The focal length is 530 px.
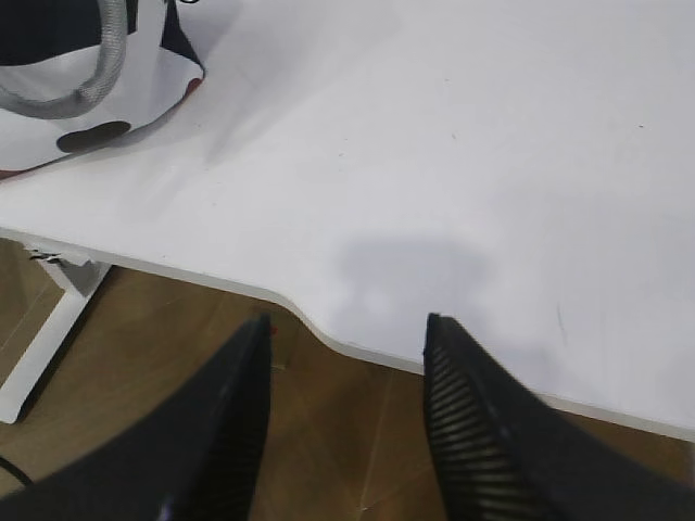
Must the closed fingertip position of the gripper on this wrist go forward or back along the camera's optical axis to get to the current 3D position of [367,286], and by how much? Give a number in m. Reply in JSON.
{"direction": "forward", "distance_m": 0.233}

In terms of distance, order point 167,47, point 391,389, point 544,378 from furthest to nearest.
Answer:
point 391,389 → point 167,47 → point 544,378

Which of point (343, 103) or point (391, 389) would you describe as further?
point (391, 389)

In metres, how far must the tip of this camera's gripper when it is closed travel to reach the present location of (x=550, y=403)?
0.242

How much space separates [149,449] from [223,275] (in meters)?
0.294

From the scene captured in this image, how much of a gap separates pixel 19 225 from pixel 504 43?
1.430 feet

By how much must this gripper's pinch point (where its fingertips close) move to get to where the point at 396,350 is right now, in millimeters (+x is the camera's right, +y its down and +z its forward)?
(30, 42, 207)

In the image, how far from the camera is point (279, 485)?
0.977m

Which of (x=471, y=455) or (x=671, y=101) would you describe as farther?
(x=671, y=101)

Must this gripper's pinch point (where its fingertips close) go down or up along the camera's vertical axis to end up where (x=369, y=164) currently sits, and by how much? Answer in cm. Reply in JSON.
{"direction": "up", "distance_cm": 8.5}

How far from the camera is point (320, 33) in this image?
0.515 m

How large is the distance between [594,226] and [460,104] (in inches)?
5.96

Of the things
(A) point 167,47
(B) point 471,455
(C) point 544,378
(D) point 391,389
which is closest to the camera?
(B) point 471,455

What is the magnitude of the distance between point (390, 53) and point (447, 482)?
452mm

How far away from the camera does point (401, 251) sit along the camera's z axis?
1.212 ft

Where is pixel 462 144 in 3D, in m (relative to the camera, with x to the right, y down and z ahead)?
(0.090, -0.077, 0.428)

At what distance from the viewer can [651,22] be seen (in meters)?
0.524

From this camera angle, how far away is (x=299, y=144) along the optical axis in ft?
1.405

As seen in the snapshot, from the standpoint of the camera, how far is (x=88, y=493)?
0.199ft

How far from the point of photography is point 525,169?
413 mm

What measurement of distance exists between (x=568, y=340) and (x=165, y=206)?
290 millimetres

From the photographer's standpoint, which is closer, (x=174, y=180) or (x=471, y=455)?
(x=471, y=455)

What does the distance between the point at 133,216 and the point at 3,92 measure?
11.1 centimetres

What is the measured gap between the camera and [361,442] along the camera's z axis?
101.9cm

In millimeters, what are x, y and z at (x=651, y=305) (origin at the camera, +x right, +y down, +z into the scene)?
(193, 42, 345)

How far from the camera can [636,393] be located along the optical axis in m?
0.313

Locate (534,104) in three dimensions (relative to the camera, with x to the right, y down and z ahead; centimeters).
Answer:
(15.7, -11.6, 45.5)
